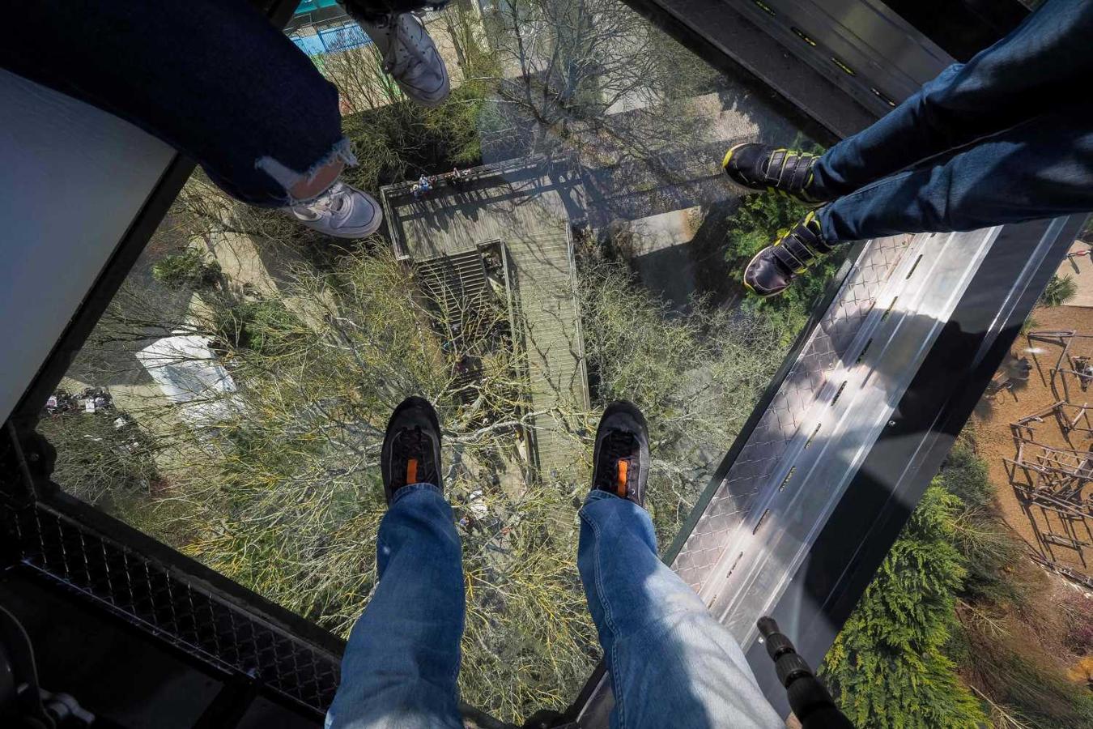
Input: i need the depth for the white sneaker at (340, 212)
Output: It's roughly 1117 millimetres from the lens.
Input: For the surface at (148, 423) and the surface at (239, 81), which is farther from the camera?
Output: The surface at (148, 423).
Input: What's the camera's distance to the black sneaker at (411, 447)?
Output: Looks like 1192 millimetres.
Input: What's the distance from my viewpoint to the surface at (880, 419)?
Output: I'd estimate 1045 millimetres.
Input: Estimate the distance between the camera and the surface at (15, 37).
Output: I'd say 544 millimetres.
